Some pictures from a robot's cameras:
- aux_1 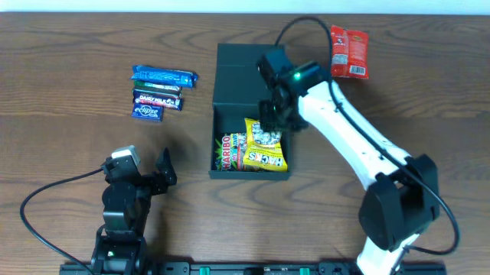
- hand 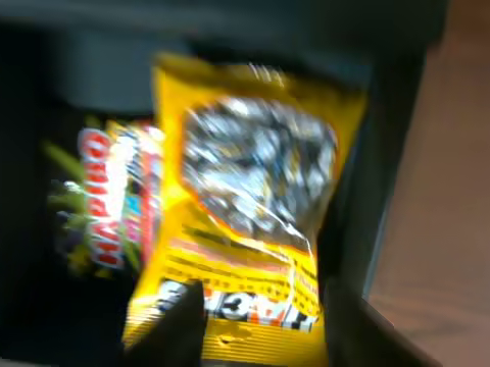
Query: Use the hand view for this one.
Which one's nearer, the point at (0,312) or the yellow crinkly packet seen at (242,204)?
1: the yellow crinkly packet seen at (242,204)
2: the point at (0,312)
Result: 1
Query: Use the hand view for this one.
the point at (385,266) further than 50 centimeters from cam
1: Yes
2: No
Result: 2
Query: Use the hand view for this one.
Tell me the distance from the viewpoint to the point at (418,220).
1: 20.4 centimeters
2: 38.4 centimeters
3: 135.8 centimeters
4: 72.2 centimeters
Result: 1
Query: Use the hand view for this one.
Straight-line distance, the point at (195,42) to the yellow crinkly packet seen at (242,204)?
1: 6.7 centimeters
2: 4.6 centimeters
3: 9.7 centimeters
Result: 3
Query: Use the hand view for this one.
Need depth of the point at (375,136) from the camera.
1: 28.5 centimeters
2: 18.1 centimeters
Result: 2
